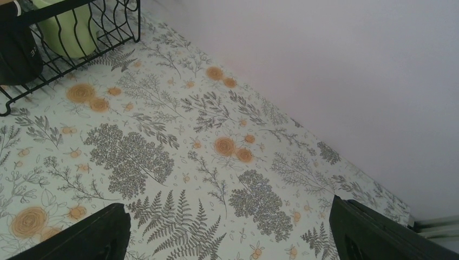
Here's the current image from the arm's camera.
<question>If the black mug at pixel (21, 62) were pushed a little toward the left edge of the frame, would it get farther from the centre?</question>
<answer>Yes.</answer>
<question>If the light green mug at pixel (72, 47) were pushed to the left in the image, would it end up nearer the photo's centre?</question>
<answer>No.</answer>
